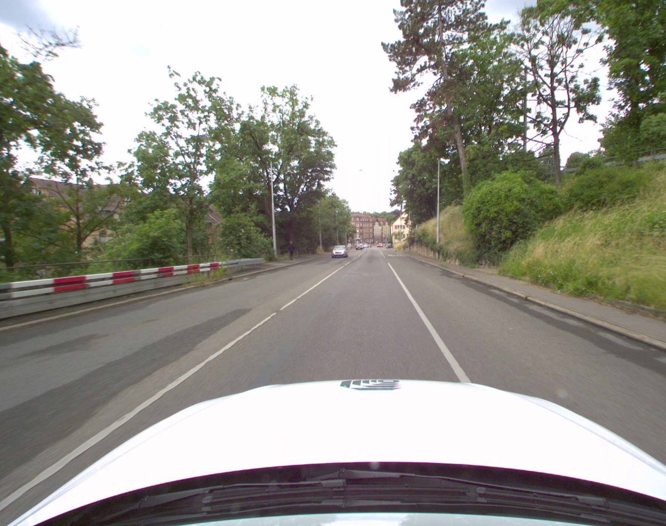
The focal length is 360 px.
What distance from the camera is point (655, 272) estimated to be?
7293 mm

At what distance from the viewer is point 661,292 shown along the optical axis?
21.8ft

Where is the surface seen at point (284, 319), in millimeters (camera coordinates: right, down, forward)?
(-932, 1100, 7435)

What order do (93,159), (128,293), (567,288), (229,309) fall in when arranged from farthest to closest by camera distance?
(93,159)
(128,293)
(567,288)
(229,309)

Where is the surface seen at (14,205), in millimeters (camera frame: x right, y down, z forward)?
(-17199, -3175, 21194)

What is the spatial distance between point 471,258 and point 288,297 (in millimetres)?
14675

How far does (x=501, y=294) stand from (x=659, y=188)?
12.4 metres

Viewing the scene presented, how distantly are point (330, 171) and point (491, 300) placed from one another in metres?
33.3

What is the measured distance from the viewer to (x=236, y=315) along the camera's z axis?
26.8 ft

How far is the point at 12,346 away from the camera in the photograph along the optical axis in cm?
615

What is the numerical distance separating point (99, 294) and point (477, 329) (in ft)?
31.5

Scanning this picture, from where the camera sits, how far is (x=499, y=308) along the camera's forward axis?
8.13 m

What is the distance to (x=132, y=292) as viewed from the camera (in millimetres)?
11570

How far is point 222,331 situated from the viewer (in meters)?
6.53

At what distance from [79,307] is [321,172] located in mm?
34607

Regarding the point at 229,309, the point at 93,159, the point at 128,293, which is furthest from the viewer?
the point at 93,159

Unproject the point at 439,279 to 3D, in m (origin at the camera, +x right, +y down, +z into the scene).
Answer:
(4.67, 0.68, 15.31)

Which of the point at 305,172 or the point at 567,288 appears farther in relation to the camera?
the point at 305,172

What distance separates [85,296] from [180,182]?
15548 mm

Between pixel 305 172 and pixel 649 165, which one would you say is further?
pixel 305 172

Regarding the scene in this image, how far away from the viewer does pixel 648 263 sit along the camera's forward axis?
8.17m

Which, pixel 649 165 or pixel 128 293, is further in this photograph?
pixel 649 165

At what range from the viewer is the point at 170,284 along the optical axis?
13.6 m
